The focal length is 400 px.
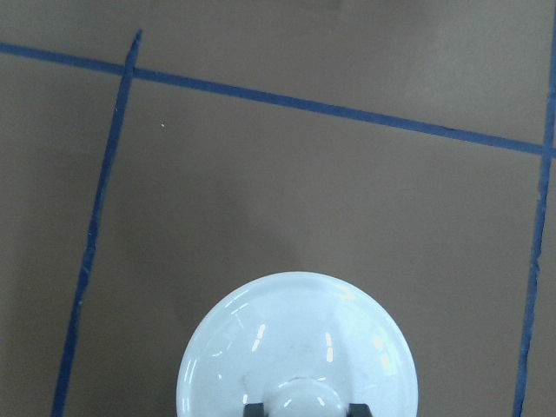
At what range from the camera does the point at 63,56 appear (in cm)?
37.0

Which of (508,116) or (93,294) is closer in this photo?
(93,294)

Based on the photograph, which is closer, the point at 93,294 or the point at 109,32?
the point at 93,294

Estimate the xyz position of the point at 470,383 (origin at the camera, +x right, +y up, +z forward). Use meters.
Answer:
(0.172, -0.155, 0.359)

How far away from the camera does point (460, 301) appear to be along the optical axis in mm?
365

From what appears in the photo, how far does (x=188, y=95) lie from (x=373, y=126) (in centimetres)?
17.5

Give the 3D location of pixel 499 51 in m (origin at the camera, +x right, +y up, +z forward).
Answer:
(0.215, 0.154, 0.391)

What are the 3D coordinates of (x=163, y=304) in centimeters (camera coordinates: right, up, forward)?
(-10.0, -8.3, 35.4)

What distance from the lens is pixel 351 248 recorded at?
0.366 m

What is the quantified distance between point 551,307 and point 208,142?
349mm

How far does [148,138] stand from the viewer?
1.206ft

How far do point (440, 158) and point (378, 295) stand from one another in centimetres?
14.1

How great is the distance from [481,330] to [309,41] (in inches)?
12.23

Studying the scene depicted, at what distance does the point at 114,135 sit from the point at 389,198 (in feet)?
0.847

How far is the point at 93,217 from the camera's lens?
0.358 meters

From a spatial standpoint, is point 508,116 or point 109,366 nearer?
point 109,366

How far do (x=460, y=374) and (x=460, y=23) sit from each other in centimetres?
33.1

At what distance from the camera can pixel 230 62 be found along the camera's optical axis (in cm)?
37.8

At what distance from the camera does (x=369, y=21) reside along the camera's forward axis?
387mm

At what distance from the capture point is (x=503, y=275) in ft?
1.212

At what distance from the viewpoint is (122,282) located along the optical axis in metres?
0.354
